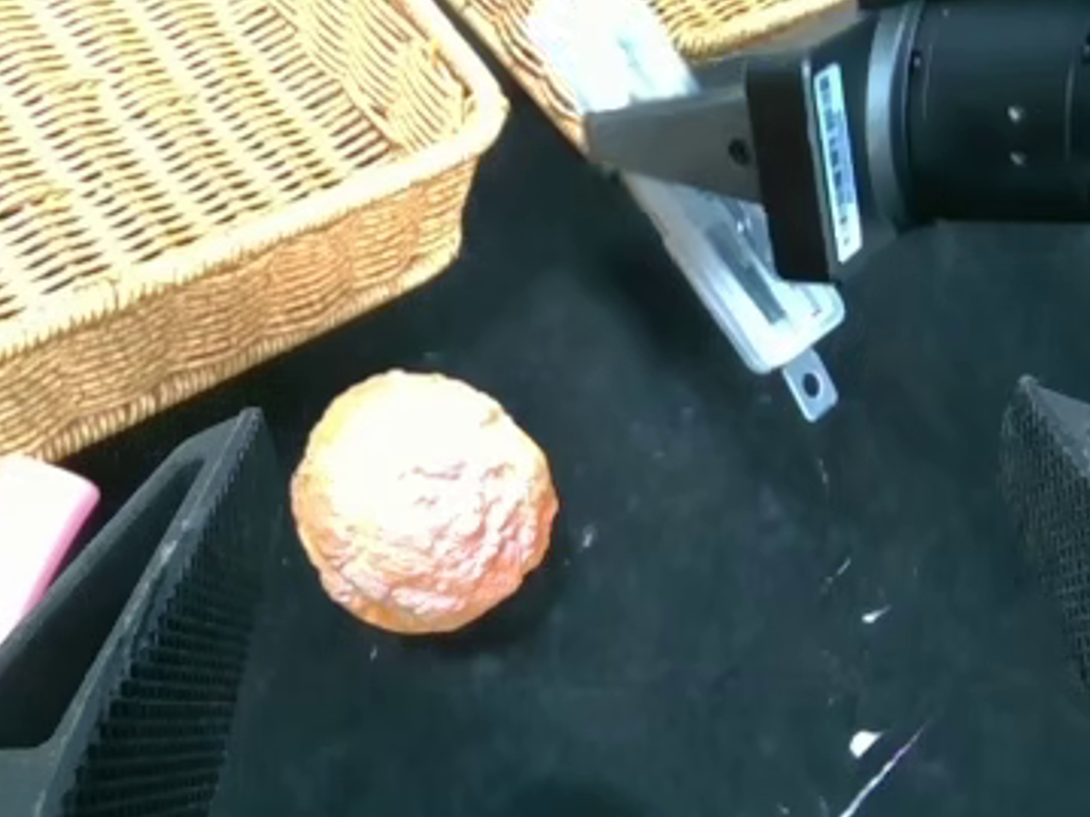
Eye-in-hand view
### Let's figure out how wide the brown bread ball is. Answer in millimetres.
about 72 mm

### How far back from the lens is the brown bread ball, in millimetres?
about 257 mm

